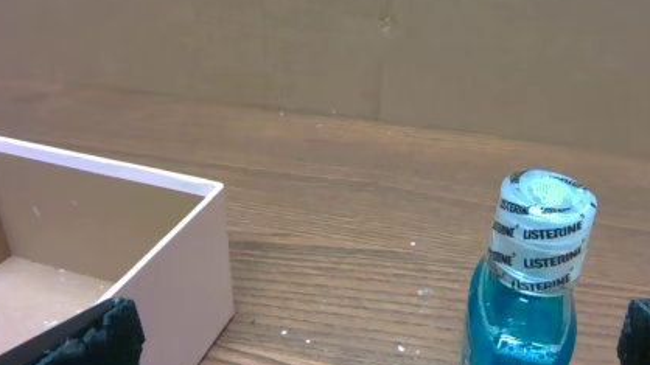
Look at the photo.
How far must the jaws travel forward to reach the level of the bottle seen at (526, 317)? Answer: 54 millimetres more.
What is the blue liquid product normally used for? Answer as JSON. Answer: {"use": "rinsing the mouth"}
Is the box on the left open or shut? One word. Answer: Open
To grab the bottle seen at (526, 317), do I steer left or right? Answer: Right!
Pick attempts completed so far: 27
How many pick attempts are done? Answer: 27 pick attempts
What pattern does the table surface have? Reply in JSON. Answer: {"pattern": "wood grain"}
